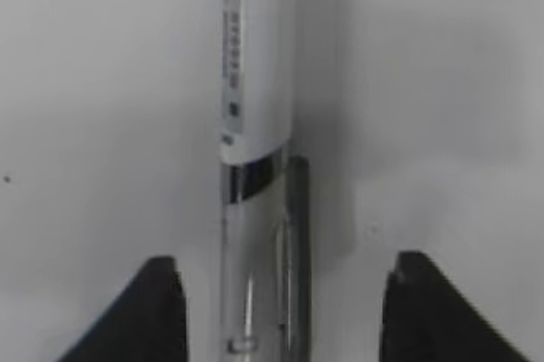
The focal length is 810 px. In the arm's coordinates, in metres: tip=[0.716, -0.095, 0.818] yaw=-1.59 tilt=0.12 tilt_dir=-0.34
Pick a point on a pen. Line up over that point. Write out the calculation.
Pen: pixel (256, 158)
Where the gripper would land: (276, 241)
Error right in the picture ≈ -0.003 m
Error up in the picture ≈ 0.014 m
Picture right, in the arm's axes = (cos(yaw), sin(yaw)) = (cos(-1.59), sin(-1.59)) = (-0.019, -1.000)
Picture up, in the arm's axes = (-sin(yaw), cos(yaw)) = (1.000, -0.019)
Move = error right * picture right + error up * picture up = -0.003 * (-0.019, -1.000) + 0.014 * (1.000, -0.019) = (0.014, 0.003) m
New position = tip + move = (0.716, -0.095) + (0.014, 0.003) = (0.730, -0.092) m
Length of the move = sqrt(0.014^2 + 0.003^2) = 0.014 m
Lined up already (within 0.02 m)? 0.014 < 0.02, so yes
